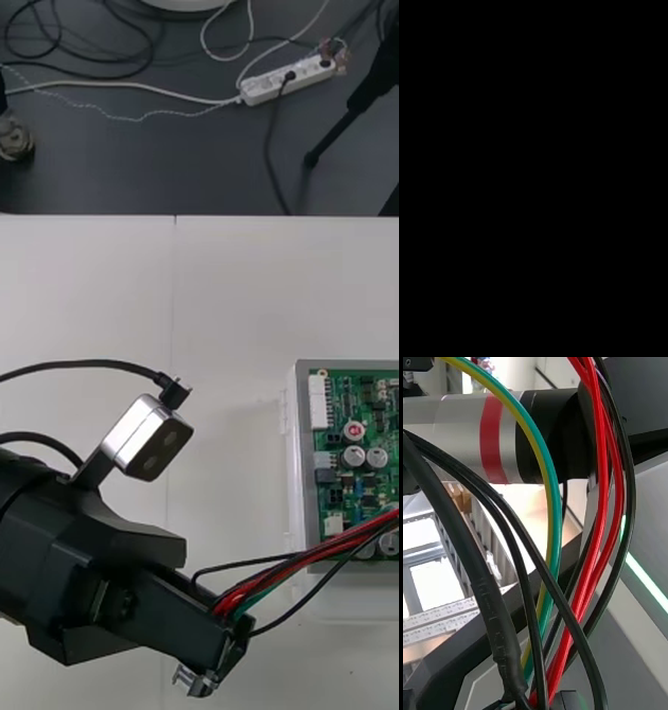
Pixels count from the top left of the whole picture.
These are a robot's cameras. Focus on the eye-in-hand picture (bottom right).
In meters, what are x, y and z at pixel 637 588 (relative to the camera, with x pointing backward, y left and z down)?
(-0.186, -0.043, 0.024)

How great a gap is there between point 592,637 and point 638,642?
0.022m

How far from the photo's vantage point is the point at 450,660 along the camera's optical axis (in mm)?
197

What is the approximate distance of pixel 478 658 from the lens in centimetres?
19.8

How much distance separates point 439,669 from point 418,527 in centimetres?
319.9

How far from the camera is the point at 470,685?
0.192 meters

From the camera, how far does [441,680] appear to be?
19.3 centimetres

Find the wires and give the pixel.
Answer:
(601, 497)

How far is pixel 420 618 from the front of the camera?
2674 millimetres

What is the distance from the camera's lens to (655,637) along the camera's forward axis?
175mm

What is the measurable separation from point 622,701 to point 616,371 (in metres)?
0.262

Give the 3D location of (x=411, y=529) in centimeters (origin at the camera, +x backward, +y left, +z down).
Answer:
(-324.5, 98.7, -3.4)

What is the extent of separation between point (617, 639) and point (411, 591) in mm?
3100

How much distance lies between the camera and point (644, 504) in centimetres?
20.8

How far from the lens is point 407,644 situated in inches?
101.79
